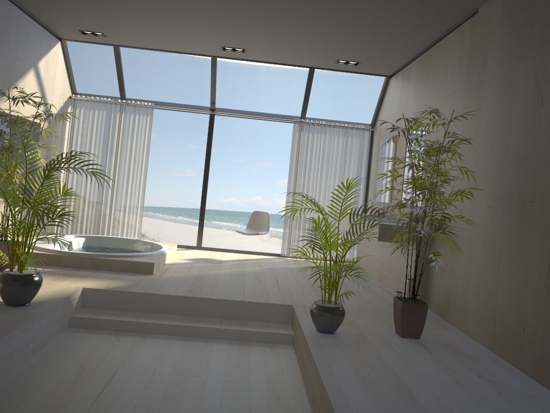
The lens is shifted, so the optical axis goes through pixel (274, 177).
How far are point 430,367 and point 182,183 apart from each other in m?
14.8

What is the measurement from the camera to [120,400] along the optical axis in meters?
2.68

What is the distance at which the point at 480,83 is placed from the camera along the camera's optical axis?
3.99 meters

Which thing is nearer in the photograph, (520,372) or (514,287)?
(520,372)

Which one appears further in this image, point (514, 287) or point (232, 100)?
point (232, 100)

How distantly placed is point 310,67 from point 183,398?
16.0 feet

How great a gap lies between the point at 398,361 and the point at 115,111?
5.51 metres

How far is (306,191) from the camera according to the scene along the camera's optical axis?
7.18m

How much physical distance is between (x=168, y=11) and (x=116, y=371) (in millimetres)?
3545

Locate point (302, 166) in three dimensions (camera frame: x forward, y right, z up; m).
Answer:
(7.15, 0.42, 0.17)

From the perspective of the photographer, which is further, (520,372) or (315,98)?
(315,98)

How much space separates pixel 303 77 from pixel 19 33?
13.0 meters

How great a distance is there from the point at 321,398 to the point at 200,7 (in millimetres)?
3799

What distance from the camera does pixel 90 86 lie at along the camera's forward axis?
51.4ft

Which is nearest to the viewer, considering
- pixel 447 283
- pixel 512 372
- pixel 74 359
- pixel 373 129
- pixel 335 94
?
pixel 512 372

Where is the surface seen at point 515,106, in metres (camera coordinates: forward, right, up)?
(3.42, 1.73, 0.51)

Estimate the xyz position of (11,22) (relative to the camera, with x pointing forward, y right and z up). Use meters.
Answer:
(5.12, -2.84, 1.67)

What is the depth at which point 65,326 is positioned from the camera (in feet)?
12.4

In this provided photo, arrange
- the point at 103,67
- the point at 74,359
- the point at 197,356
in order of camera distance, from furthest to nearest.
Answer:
1. the point at 103,67
2. the point at 197,356
3. the point at 74,359

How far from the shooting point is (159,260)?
5.26 m

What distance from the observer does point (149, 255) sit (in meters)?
5.32

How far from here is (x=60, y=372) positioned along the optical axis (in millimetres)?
2972

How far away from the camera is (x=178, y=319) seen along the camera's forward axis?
13.3 feet
